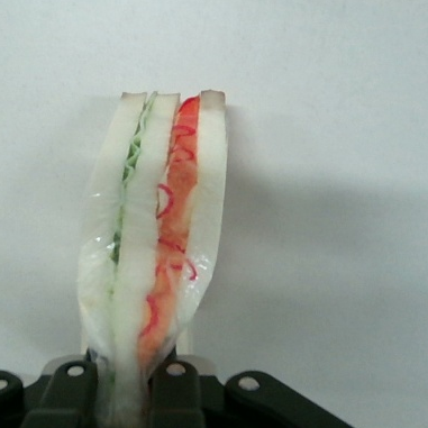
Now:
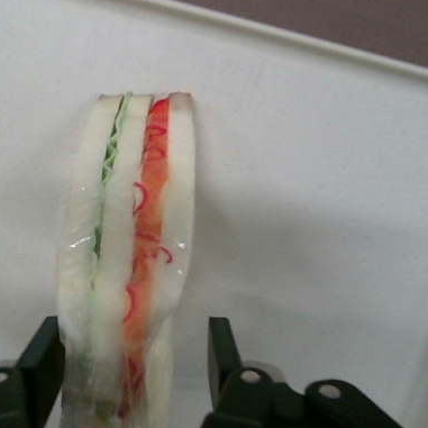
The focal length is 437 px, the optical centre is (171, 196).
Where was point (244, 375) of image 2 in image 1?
on the gripper
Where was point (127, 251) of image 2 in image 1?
moved
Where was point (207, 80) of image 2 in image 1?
[288, 19]
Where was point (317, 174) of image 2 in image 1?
[411, 108]
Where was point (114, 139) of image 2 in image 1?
moved
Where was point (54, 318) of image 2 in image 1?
on the gripper
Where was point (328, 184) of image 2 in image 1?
[424, 118]
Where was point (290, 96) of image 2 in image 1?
[378, 26]
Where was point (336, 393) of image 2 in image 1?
on the gripper
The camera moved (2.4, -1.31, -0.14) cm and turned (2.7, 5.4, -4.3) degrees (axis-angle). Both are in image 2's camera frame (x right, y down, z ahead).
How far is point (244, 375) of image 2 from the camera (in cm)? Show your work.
In image 1: it moves with the camera, so can't triangulate
Depth by eye ≈ 11.4 cm
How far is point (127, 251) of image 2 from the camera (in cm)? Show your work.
In image 1: it moved, so can't triangulate
Depth by eye ≈ 14.9 cm
